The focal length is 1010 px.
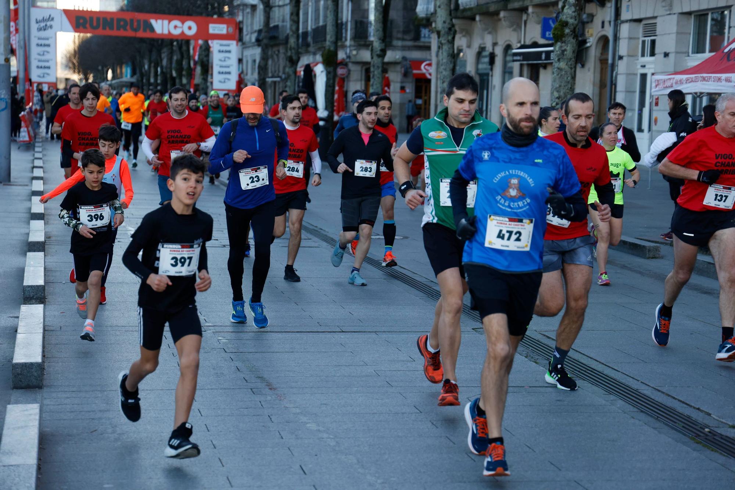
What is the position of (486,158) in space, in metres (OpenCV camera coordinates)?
(0.58, -0.42, 4.91)

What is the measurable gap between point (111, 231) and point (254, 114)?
148cm

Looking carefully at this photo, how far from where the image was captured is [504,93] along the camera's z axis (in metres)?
4.91

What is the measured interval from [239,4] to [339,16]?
20.2 feet

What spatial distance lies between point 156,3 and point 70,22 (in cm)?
1830

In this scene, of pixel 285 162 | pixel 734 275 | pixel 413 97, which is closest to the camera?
pixel 734 275

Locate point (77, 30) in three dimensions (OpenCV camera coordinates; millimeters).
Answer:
(-10855, -8016, 37812)

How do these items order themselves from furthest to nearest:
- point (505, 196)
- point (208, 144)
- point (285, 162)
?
1. point (208, 144)
2. point (285, 162)
3. point (505, 196)

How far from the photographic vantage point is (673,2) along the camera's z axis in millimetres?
25891

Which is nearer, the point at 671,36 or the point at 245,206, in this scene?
the point at 245,206

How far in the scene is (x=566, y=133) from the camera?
6.43 m

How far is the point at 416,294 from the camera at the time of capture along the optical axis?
375 inches

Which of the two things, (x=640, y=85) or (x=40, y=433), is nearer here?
(x=40, y=433)

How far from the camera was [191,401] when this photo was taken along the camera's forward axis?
479 centimetres

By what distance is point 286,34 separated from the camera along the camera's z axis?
70.7 m

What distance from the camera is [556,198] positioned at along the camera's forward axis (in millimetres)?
4773

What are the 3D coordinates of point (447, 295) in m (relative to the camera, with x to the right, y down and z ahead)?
(0.45, 0.29, 5.73)

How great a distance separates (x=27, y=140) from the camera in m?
33.1

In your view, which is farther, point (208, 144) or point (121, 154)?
point (121, 154)

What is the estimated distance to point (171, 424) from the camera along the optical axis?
5305mm

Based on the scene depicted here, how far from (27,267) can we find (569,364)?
5188 mm

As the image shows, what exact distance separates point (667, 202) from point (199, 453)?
1555 centimetres

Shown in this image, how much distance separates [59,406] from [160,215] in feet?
4.45
